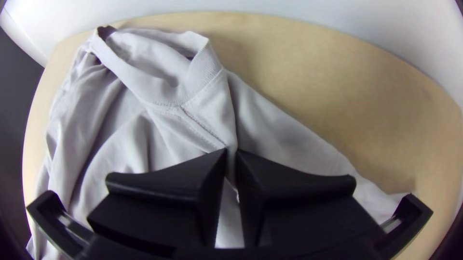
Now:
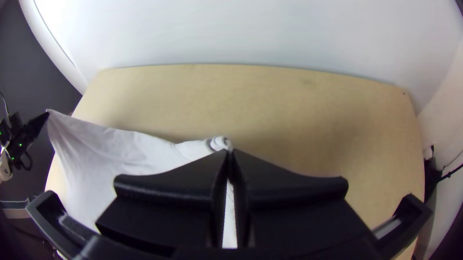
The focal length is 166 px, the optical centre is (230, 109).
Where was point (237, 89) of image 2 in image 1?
[369, 97]
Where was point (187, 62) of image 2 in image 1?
[214, 9]
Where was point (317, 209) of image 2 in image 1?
on the gripper
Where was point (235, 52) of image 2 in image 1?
[333, 7]
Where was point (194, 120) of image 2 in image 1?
hidden
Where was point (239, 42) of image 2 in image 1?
out of view
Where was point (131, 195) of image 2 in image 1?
on the gripper
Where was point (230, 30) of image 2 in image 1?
out of view
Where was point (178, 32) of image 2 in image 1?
out of view
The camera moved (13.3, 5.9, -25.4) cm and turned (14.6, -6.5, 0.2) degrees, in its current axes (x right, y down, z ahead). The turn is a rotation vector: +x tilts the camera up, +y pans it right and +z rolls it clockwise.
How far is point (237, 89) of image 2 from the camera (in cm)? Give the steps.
Same point in image 1: (369, 97)
Lens distortion: too large to triangulate
Depth ≈ 35.5 cm
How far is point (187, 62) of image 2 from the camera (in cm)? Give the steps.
Same point in image 1: (214, 9)
Lens distortion: too large to triangulate
Depth ≈ 48.2 cm
